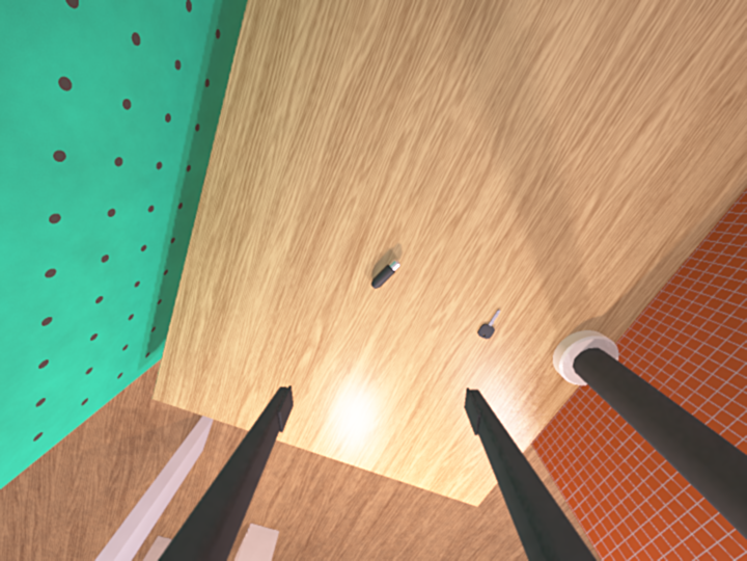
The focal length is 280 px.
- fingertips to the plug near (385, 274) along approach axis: 0.26 meters
